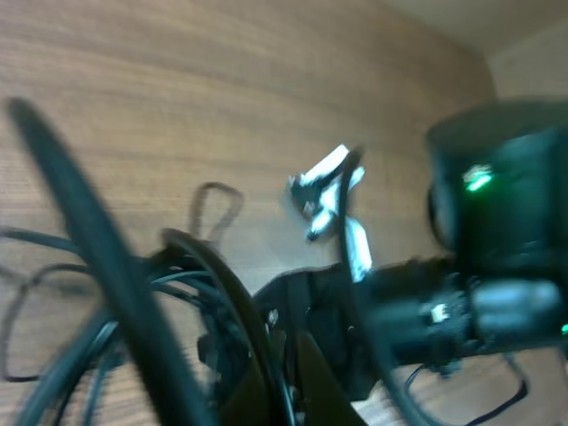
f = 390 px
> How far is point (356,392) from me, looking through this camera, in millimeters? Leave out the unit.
180
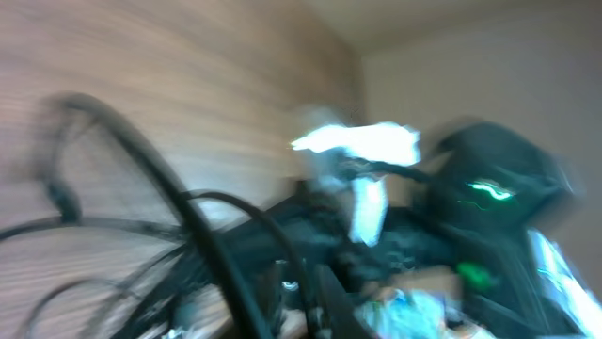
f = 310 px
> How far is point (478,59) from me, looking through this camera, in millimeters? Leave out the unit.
875
